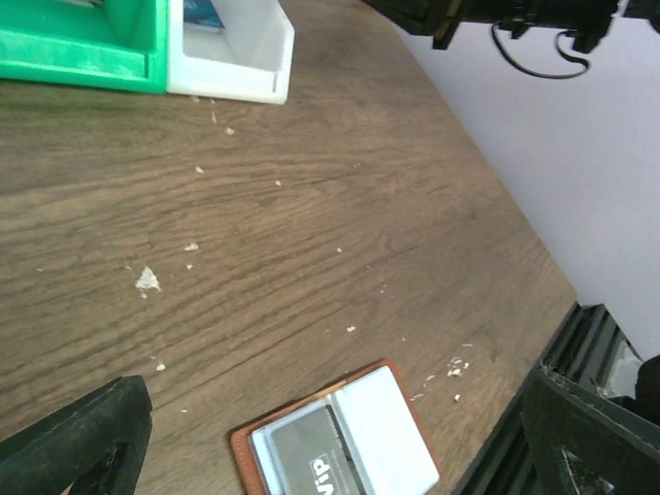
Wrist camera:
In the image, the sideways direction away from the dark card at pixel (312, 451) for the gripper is right.
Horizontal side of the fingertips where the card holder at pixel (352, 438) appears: right
